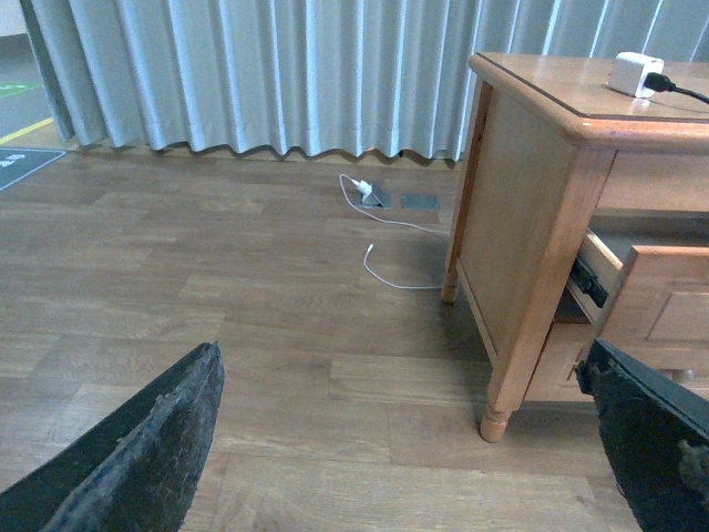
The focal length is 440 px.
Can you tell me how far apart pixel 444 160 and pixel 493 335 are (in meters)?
1.272

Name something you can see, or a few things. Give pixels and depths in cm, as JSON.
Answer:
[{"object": "charger", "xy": [635, 73], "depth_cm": 46.9}, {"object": "curtain", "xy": [277, 65], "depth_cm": 157.8}]

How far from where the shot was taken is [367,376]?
2.710ft

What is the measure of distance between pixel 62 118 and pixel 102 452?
208.3 cm

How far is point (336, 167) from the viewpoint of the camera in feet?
5.610

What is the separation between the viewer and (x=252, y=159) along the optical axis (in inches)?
69.29

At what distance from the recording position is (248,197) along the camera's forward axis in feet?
4.777

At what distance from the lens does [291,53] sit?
5.154ft

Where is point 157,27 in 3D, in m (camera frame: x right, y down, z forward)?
(-0.677, -0.847, 1.510)

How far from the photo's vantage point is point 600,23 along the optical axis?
1.460m

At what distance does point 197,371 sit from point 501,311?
613 mm

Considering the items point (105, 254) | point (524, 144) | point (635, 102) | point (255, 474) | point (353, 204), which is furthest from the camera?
point (353, 204)

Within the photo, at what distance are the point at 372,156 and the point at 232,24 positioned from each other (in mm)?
693

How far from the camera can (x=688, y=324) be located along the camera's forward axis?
0.420 metres

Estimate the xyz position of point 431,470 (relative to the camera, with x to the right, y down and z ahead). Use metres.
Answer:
(0.117, 0.298, 0.665)

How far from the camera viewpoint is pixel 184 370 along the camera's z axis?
0.084 m

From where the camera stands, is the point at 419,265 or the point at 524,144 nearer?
the point at 524,144

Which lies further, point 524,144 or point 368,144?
point 368,144
